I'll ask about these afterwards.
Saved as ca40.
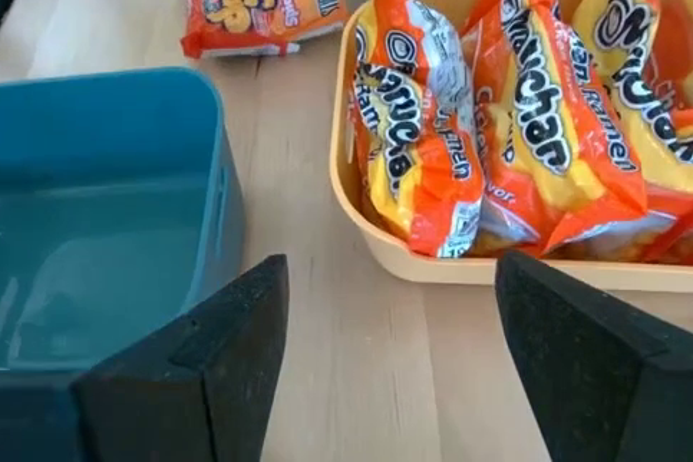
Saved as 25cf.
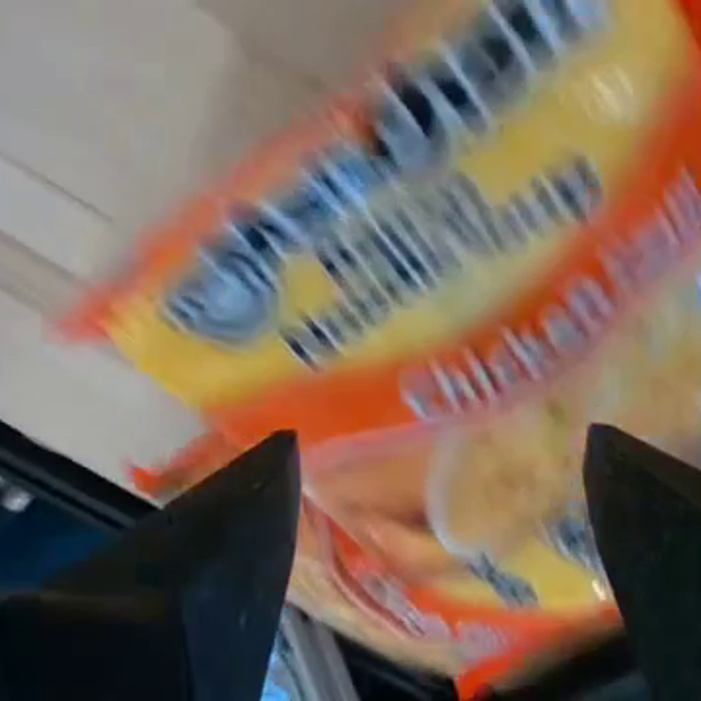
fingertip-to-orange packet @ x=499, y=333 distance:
2.7cm.
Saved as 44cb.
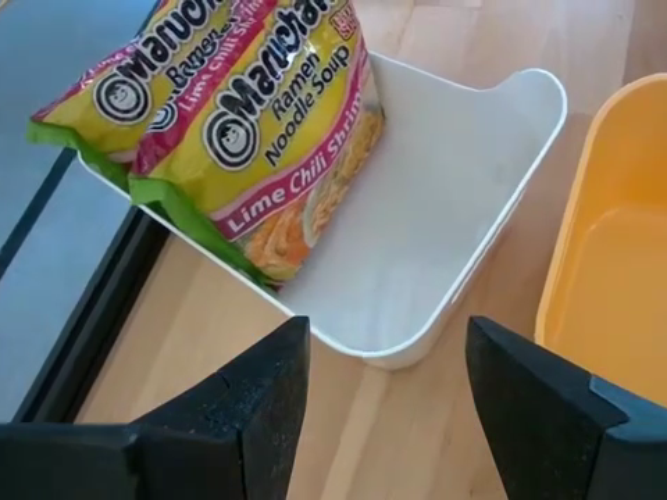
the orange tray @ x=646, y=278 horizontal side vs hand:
Right.
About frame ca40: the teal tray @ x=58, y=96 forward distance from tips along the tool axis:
14.3cm.
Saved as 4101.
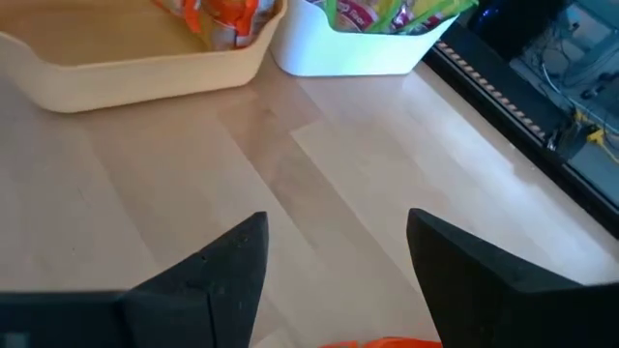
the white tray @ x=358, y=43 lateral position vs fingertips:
Right by 3.7cm.
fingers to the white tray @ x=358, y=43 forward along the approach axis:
23.4cm.
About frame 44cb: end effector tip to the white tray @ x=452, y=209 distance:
15.1cm.
